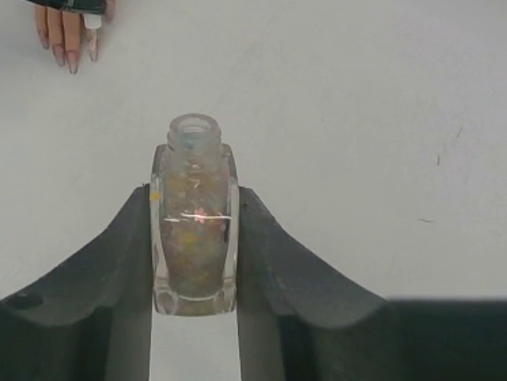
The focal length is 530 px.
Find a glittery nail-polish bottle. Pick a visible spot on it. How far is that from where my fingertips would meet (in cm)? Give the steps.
Where the fingertips would meet: at (196, 200), depth ~ 14.9 cm
Glittery nail-polish bottle: at (195, 188), depth ~ 12.1 cm
Forward = object depth - fingertip depth = 12.1 - 14.9 = -2.8 cm
Right of the fingertips ~ 0.0 cm
Down from the fingertips ~ -0.6 cm
Total distance = sqrt(forward**2 + right**2 + down**2) = sqrt((-2.8)**2 + 0.0**2 + (-0.6)**2) = 2.9 cm
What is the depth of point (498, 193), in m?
0.491
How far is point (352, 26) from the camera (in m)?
0.590
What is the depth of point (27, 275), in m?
0.426
